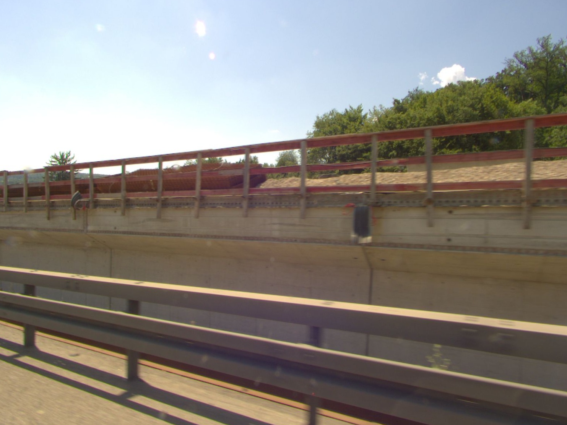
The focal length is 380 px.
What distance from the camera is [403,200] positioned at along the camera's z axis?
8164 millimetres

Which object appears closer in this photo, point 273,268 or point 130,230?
point 273,268

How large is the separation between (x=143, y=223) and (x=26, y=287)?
23.9ft

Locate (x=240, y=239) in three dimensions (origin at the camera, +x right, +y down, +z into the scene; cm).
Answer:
(-117, 69, 1004)

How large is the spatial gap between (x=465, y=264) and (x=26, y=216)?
1610cm

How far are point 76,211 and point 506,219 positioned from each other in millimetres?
13066

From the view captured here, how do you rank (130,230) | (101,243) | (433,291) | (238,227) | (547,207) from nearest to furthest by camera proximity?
(547,207), (433,291), (238,227), (130,230), (101,243)

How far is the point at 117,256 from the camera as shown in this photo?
45.7 feet

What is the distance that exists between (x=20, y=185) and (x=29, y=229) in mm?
1813

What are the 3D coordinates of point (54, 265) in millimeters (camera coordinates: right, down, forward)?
(-10166, 2246, 15967)

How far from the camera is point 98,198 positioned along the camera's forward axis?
12.8 metres

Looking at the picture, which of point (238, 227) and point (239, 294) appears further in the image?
point (239, 294)

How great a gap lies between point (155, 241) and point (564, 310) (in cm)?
1058

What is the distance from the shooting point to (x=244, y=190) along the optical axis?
976 centimetres

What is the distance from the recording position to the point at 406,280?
9.17m

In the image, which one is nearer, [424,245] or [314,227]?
[424,245]

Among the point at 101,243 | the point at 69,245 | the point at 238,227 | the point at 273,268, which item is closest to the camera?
the point at 238,227

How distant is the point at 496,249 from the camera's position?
739 cm

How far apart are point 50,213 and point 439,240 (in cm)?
1356

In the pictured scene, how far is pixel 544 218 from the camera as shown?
279 inches

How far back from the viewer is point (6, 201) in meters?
15.4

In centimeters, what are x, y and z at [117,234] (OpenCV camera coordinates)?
(-562, 73, 1234)

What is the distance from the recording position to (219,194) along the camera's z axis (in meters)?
10.2
